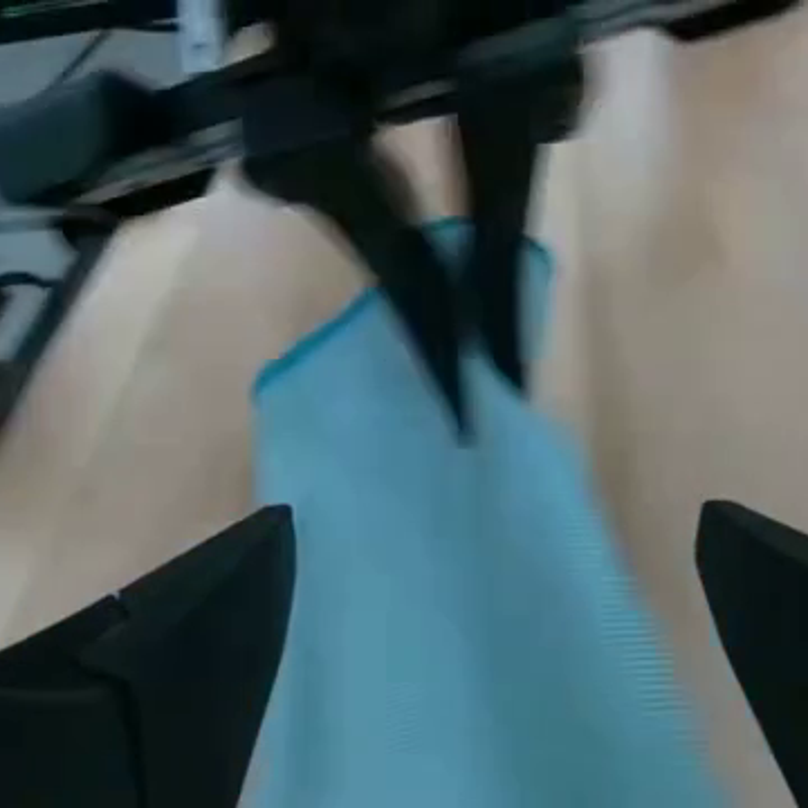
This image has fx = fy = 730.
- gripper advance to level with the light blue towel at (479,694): 1.6 inches.
